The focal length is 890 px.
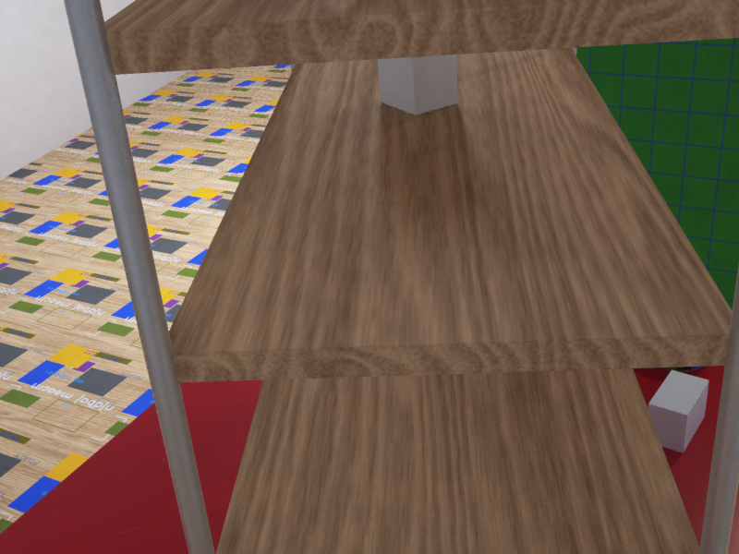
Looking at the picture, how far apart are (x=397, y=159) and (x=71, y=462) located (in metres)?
1.74

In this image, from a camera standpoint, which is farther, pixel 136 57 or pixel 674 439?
pixel 674 439

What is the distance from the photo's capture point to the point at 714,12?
1.040 ft

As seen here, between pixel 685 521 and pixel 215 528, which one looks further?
pixel 215 528

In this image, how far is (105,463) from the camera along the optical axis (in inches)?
40.67

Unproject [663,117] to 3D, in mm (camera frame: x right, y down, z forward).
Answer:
(474, -257, 1438)

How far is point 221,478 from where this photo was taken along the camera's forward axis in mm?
994

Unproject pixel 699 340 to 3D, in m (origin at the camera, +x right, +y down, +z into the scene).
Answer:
(0.141, 0.027, 0.381)

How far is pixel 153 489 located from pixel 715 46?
103.0 centimetres

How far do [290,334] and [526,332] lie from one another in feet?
0.35

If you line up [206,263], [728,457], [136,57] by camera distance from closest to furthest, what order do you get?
[136,57]
[728,457]
[206,263]

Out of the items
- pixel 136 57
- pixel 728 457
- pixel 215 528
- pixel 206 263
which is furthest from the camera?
pixel 215 528

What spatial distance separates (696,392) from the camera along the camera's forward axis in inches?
38.77

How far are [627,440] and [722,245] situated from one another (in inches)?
41.43

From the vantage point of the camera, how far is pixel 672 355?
1.263 feet

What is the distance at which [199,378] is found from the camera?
40.3 cm

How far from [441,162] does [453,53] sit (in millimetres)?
254

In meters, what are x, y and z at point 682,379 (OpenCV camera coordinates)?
(0.354, 0.116, 1.010)

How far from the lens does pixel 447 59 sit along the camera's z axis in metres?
0.67

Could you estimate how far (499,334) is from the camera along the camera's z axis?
15.39 inches

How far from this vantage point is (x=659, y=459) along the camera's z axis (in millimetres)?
523

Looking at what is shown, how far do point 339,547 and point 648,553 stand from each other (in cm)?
16.1
